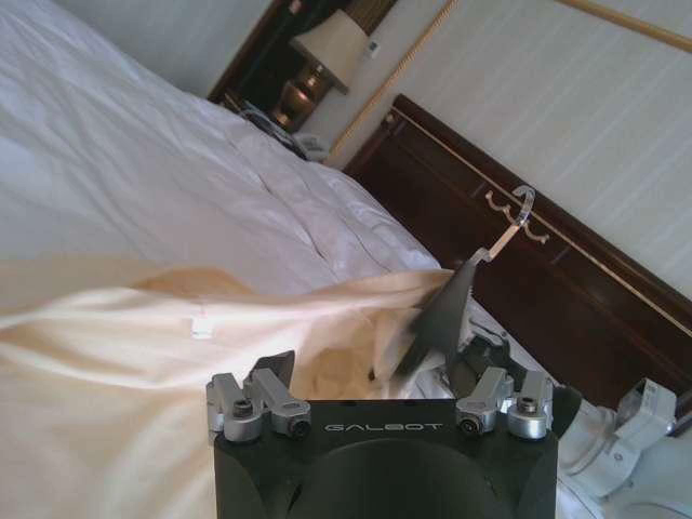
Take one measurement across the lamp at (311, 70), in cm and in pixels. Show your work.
True span ≈ 58.4 cm
Endpoints: (282, 91), (364, 33)
Span in the image = √((364 − 282)² + (91 − 33)²) = 100 px
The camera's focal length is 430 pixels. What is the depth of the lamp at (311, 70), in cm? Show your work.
Distance from the camera = focal length × true span ÷ span in the image = 430 × 58.4 ÷ 100 = 251.1 cm
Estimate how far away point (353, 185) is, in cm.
212.9
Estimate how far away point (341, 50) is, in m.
2.39
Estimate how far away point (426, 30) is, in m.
2.45
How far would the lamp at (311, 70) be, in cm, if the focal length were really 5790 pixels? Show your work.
Distance from the camera = focal length × true span ÷ span in the image = 5790 × 58.4 ÷ 100 = 3381.4 cm
